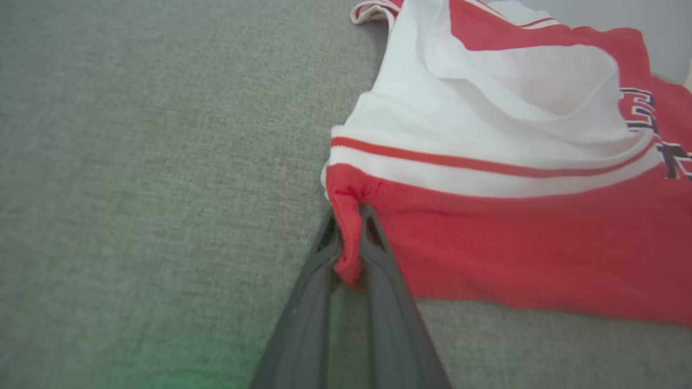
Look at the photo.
Question: More than 50 millimetres between the camera and the surface at (204, 276)?
Answer: yes

Question: How far is the surface at (79, 159) from me, looking through this camera? Don't use digits.
Answer: eighty-six millimetres

Question: Let me know whether the surface at (529, 353) is farther from the camera than 40 millimetres.
Answer: yes

Question: What distance separates the surface at (575, 292) from the surface at (204, 276)? Don't use digits.
Answer: one hundred thirty-eight millimetres

Question: I want to know how far the surface at (79, 159) is from the surface at (529, 353). Don't use digits.
Answer: one hundred seventy-five millimetres

Question: What's the camera depth reading for the surface at (575, 292)? Don't use digits.
Answer: one hundred one millimetres

